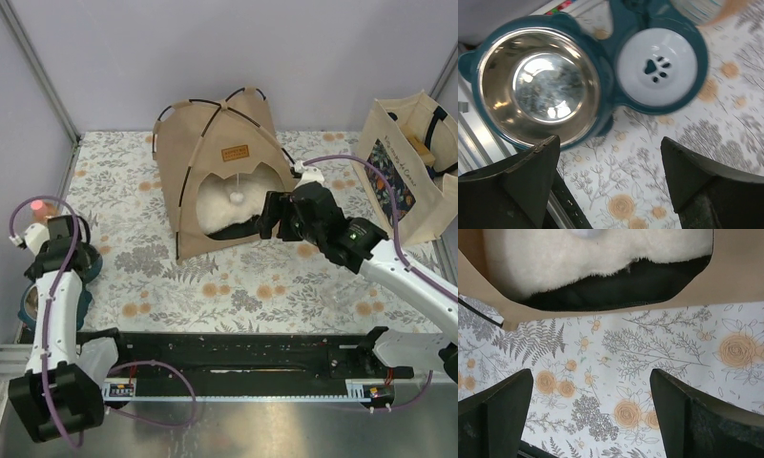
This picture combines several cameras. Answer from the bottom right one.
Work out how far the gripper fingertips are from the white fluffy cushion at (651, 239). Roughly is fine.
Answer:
20cm
